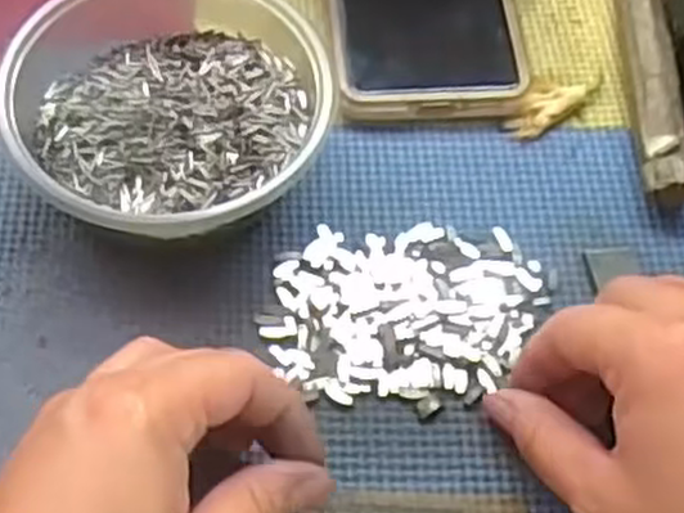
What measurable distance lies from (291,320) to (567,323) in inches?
3.68

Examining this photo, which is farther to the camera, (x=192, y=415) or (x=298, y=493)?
(x=298, y=493)

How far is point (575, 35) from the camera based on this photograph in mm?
415

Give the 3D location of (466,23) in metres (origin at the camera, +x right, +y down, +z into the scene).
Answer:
(0.049, -0.094, 0.395)

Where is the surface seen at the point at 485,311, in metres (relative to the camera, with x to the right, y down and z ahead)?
(0.049, 0.020, 0.332)

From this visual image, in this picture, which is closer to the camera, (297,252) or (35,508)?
(35,508)

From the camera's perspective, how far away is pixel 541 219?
364 mm

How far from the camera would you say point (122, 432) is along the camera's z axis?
21.6cm

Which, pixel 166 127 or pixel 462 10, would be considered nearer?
pixel 166 127

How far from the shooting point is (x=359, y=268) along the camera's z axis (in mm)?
340

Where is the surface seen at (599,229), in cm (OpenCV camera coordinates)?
(9.5, -1.0, 36.3)

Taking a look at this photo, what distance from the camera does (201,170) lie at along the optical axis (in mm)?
324

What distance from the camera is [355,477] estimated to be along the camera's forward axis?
0.993ft

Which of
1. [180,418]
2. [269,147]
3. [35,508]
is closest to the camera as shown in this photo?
[35,508]

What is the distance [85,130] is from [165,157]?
33mm

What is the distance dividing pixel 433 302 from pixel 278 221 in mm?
65

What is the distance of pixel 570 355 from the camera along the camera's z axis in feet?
0.92

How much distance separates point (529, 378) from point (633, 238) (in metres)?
0.09

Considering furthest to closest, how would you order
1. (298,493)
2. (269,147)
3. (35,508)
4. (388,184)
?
(388,184) → (269,147) → (298,493) → (35,508)

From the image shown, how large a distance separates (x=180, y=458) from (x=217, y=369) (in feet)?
0.09

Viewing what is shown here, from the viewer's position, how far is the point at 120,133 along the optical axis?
0.33 meters

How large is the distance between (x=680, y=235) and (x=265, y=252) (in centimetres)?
15.5

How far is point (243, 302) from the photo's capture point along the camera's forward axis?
33.2 cm
